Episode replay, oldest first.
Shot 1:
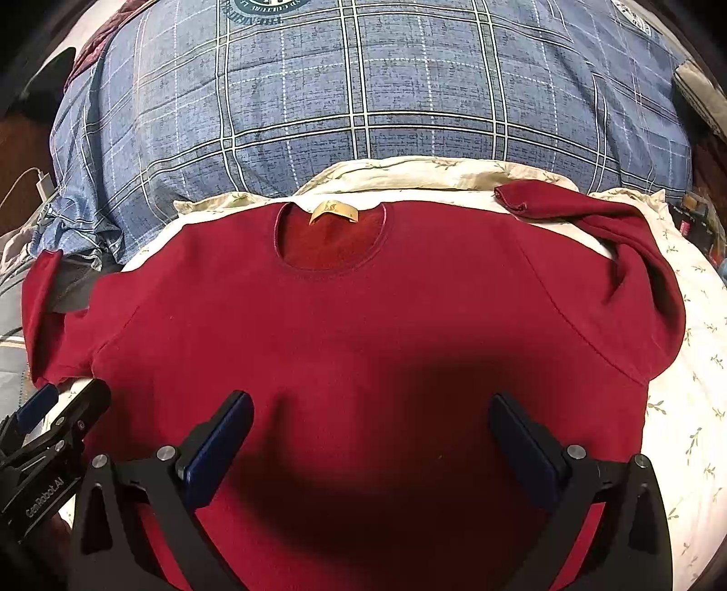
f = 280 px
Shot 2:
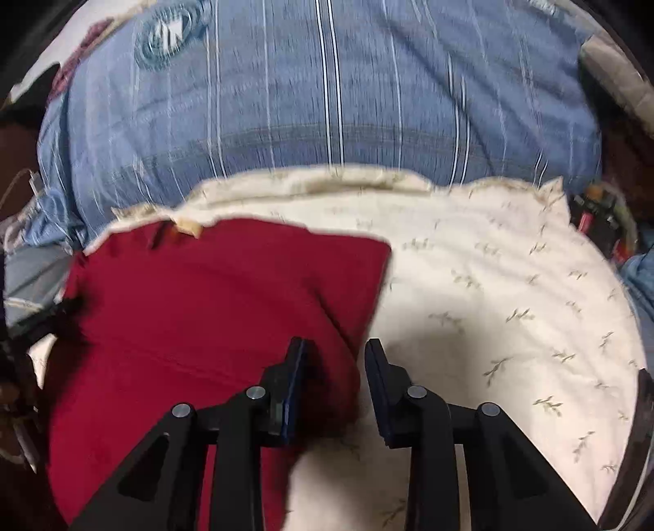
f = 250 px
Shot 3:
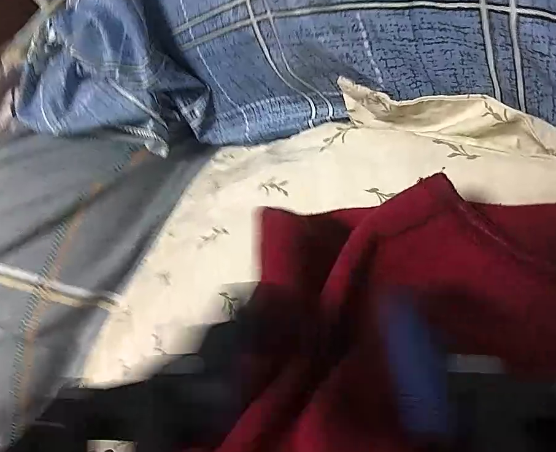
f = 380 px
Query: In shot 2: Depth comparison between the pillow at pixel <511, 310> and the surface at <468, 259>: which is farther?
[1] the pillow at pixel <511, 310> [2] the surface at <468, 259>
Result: [2] the surface at <468, 259>
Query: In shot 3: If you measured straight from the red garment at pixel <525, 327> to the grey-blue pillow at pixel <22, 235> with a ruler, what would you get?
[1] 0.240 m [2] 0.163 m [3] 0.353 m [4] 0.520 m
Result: [3] 0.353 m
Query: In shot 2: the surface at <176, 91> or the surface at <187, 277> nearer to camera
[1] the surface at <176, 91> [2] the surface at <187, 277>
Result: [2] the surface at <187, 277>
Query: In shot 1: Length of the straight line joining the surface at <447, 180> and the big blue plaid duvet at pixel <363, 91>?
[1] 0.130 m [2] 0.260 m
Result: [1] 0.130 m
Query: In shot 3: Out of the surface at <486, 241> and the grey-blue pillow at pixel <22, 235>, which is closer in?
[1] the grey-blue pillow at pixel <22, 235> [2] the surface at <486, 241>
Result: [2] the surface at <486, 241>
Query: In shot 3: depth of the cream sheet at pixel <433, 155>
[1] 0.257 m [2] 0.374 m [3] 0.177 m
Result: [3] 0.177 m
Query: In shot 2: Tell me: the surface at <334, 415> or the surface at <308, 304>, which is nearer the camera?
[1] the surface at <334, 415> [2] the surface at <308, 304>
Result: [1] the surface at <334, 415>
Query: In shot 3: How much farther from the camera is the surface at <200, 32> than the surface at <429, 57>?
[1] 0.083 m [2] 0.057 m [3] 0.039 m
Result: [1] 0.083 m
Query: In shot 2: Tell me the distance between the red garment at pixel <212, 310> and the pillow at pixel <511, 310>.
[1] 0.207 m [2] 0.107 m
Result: [1] 0.207 m
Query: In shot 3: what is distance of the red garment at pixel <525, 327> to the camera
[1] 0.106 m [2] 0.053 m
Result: [1] 0.106 m
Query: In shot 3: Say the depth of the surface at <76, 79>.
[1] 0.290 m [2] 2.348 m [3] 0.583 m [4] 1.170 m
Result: [1] 0.290 m
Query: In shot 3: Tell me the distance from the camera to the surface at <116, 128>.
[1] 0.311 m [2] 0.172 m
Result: [1] 0.311 m
